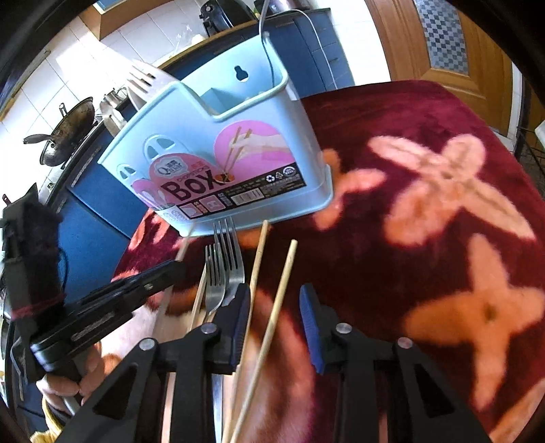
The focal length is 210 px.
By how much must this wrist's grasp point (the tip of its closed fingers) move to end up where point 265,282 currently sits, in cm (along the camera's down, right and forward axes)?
(-0.3, -0.7, 2.0)

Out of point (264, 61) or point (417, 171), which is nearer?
point (264, 61)

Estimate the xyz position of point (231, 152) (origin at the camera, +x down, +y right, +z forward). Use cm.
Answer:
(-5.7, -2.8, 13.1)

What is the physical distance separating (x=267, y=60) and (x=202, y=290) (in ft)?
0.646

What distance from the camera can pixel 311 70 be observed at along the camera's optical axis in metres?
0.853

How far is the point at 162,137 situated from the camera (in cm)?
11.9

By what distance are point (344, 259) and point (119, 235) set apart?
0.725m

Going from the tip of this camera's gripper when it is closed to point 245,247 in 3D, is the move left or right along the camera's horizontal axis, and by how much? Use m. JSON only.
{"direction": "left", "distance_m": 0.025}

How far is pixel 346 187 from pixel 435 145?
0.370 feet

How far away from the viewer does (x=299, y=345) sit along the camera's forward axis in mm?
113

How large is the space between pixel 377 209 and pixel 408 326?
8.9 cm

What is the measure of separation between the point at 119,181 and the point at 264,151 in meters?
0.631

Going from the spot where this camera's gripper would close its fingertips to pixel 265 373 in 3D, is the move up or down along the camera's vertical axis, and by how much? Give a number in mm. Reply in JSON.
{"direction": "down", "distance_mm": 49}

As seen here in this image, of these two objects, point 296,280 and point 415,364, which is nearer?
point 415,364

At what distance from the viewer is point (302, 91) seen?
0.881 meters

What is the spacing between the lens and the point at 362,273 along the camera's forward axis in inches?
4.78

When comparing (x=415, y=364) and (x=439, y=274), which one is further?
(x=439, y=274)

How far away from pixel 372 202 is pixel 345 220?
0.088 ft

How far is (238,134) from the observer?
0.120 m

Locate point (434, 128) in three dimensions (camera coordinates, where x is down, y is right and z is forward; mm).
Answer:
(-121, 181, 158)

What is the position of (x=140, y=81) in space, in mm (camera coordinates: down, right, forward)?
(-97, -84, 84)

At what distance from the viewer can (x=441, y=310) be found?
0.083 m

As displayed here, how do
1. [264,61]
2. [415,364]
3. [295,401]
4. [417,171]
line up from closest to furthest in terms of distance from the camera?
[415,364] < [295,401] < [264,61] < [417,171]

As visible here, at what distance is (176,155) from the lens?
0.132 m

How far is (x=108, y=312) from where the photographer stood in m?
0.091

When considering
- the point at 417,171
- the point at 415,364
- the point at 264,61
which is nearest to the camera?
the point at 415,364

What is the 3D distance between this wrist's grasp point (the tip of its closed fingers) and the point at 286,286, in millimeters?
13
